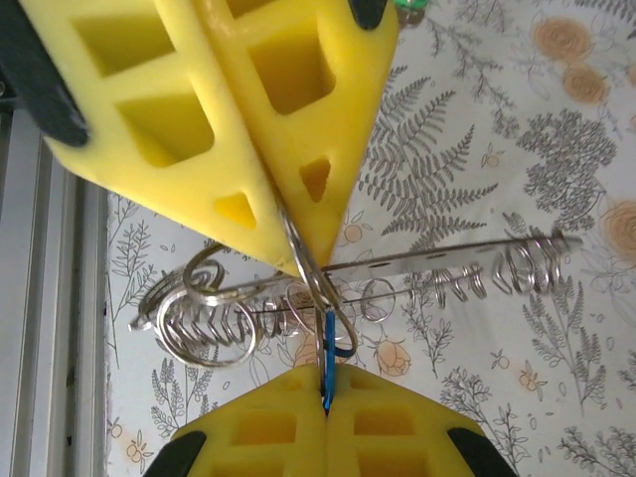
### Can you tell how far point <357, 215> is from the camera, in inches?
Approx. 9.1 inches

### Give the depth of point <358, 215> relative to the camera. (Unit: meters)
Approx. 0.231 meters

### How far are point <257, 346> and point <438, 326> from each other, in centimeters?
Approx. 9.7 centimeters

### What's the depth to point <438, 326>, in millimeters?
Approx. 208 millimeters

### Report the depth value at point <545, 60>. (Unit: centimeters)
Approx. 26.6 centimeters

